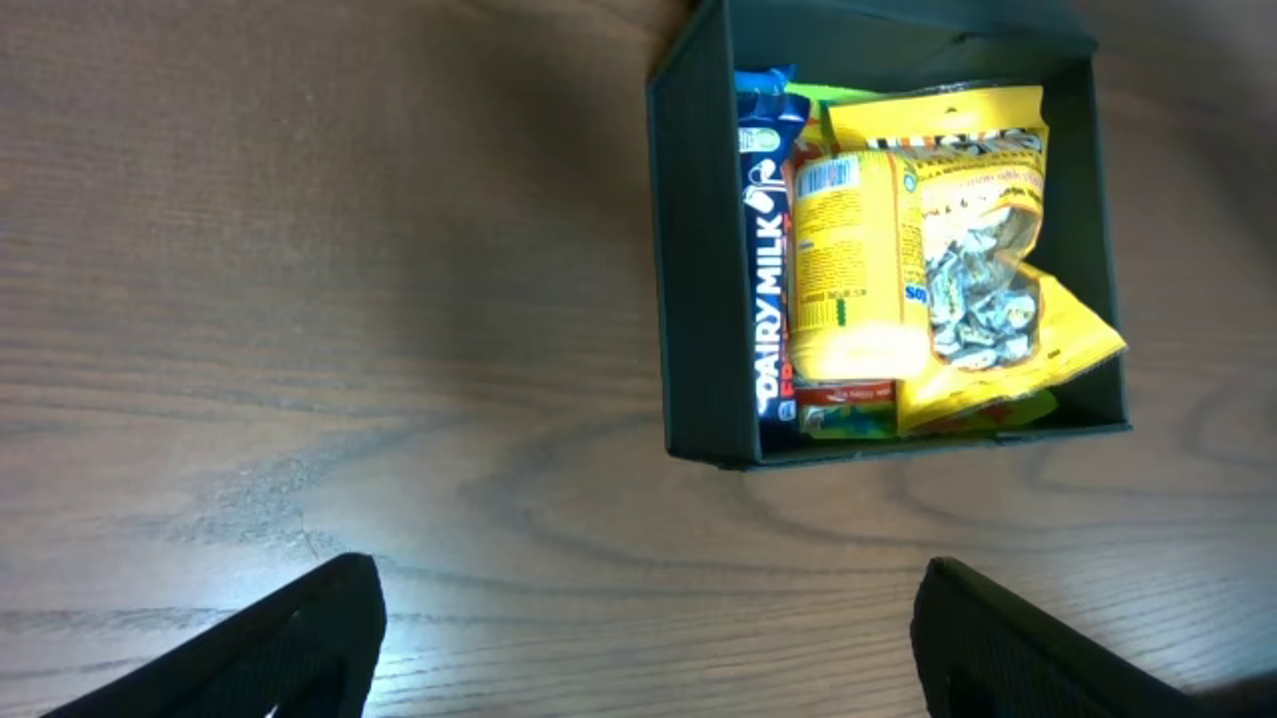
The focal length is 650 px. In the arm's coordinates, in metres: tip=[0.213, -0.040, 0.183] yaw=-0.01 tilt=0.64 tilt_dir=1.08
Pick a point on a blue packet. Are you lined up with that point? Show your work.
Blue packet: pixel (773, 112)
Going straight down, the gripper lands at: (492, 482)
Gap right in the picture ~ 0.099 m
Gap up in the picture ~ 0.153 m
Picture right, in the arm's axes = (cos(yaw), sin(yaw)) = (cos(-0.01), sin(-0.01)) = (1.000, -0.010)
Picture up, in the arm's axes = (-sin(yaw), cos(yaw)) = (0.010, 1.000)
Move = gap right * picture right + gap up * picture up = 0.099 * (1.000, -0.010) + 0.153 * (0.010, 1.000) = (0.101, 0.152) m
New position = tip + move = (0.213, -0.040) + (0.101, 0.152) = (0.314, 0.112) m
Distance to move = sqrt(0.101**2 + 0.152**2) = 0.182 m
Lined up (within 0.02 m)? 0.182 >= 0.02, so no
